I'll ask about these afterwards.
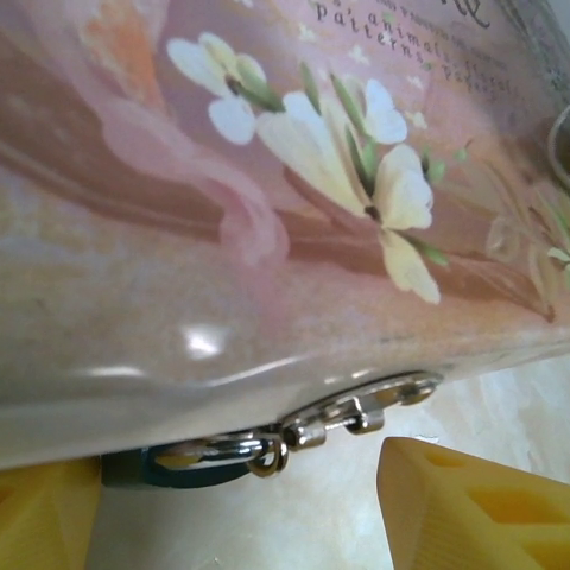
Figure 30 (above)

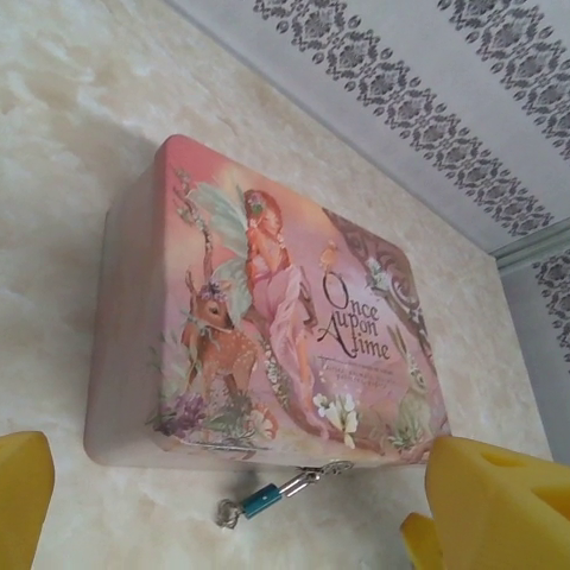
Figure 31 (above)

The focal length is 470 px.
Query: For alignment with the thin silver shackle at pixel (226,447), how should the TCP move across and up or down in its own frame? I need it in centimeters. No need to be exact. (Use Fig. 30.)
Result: It needs 0 cm to the left and 1 cm up.
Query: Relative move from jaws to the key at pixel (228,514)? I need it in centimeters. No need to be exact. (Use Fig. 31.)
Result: It needs 1 cm to the left, 18 cm down and 13 cm forward.
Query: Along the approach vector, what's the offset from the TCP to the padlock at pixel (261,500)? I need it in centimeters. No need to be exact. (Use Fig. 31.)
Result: Around 14 cm to go.
